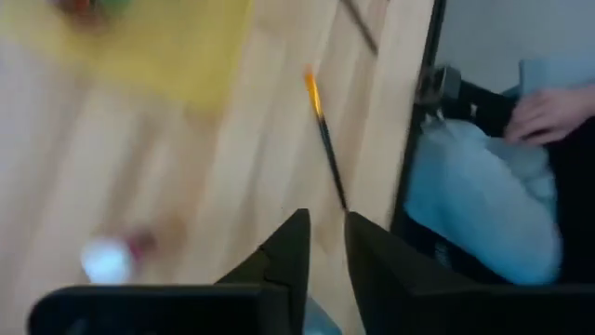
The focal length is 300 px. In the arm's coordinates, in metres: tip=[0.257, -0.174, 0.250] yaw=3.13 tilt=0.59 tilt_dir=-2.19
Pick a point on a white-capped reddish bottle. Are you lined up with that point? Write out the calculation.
White-capped reddish bottle: at (106, 261)
Spot straight below the gripper: (232, 212)
Gap right in the picture ≈ -0.102 m
Gap up in the picture ≈ -0.033 m
Picture right, in the arm's axes = (cos(yaw), sin(yaw)) = (cos(3.13), sin(3.13)) = (-1.000, 0.012)
Picture up, in the arm's axes = (-sin(yaw), cos(yaw)) = (-0.012, -1.000)
Move = gap right × picture right + gap up × picture up = -0.102 × (-1.000, 0.012) + (-0.033) × (-0.012, -1.000) = (0.102, 0.032) m
New position = tip + move = (0.257, -0.174) + (0.102, 0.032) = (0.359, -0.142) m
Distance to move = √(0.102² + 0.032²) = 0.107 m
Lined up (within 0.02 m)? 0.107 ≥ 0.02, so no
